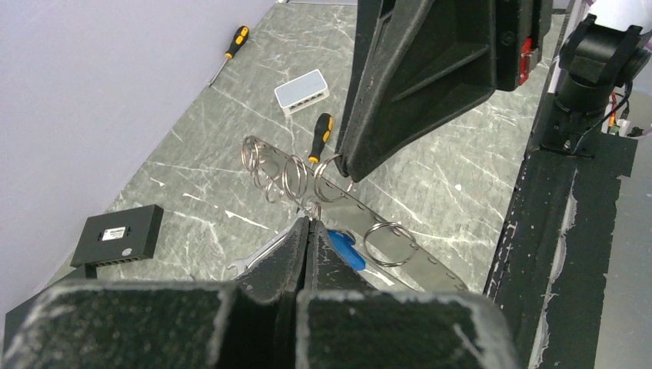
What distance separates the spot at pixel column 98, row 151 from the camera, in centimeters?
About 64.5 centimeters from the camera.

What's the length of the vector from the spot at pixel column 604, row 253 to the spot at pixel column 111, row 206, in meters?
Approximately 0.840 meters.

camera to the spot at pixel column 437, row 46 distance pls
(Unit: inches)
5.5 inches or so.

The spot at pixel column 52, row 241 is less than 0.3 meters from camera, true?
No

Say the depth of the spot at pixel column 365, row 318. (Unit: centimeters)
About 3.2 centimeters.

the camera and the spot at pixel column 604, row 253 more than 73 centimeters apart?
No

